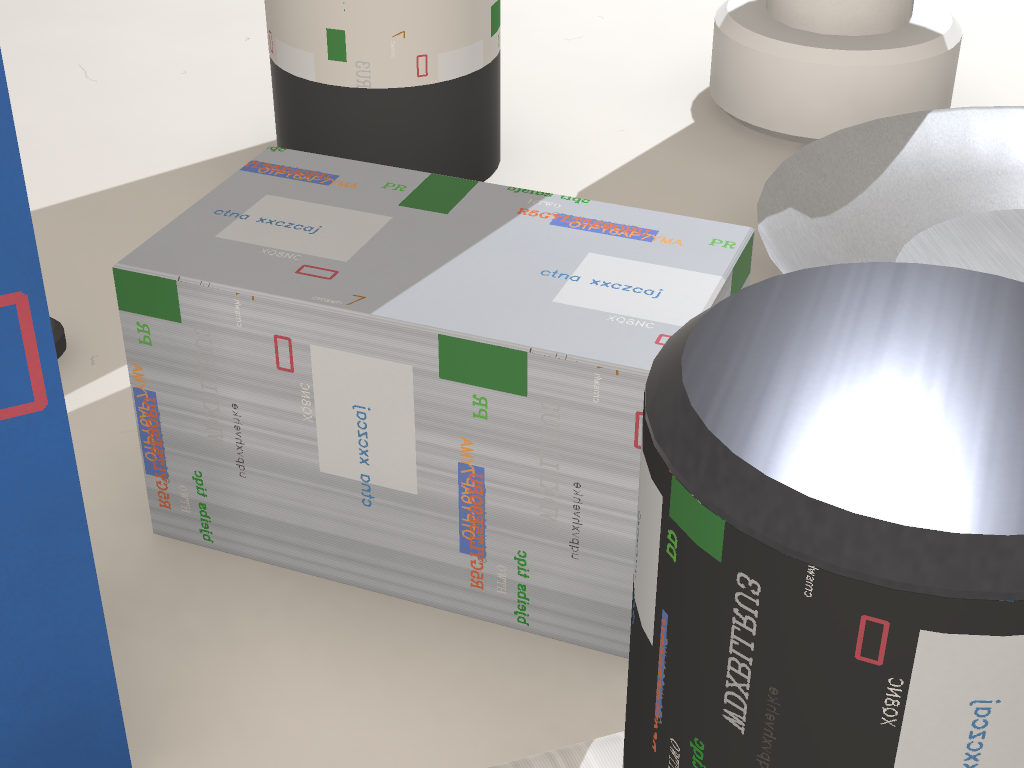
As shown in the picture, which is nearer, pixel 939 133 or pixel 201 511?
pixel 201 511

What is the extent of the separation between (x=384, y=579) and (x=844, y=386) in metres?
0.171

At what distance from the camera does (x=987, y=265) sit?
0.452m

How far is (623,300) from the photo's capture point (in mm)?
298

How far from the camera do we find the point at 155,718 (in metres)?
0.299

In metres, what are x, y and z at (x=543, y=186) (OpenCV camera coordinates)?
(0.010, -0.065, 0.507)

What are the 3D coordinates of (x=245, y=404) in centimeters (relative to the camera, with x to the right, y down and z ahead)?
(-5.5, 0.4, 31.7)

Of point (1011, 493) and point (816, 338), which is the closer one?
point (1011, 493)

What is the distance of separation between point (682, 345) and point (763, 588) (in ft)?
0.114

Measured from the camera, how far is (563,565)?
0.307m

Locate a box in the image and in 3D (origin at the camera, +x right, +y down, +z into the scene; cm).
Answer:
(413, 381), at (-1.9, 0.0, 29.7)

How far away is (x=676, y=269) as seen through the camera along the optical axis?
309 millimetres

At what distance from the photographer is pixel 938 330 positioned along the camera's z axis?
0.608 feet

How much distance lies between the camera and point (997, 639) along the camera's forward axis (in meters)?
0.153

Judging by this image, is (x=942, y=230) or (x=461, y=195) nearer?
(x=461, y=195)

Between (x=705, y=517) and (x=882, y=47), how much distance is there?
392 millimetres

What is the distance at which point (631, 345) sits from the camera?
0.932 ft

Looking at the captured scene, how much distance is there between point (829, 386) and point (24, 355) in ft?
0.412
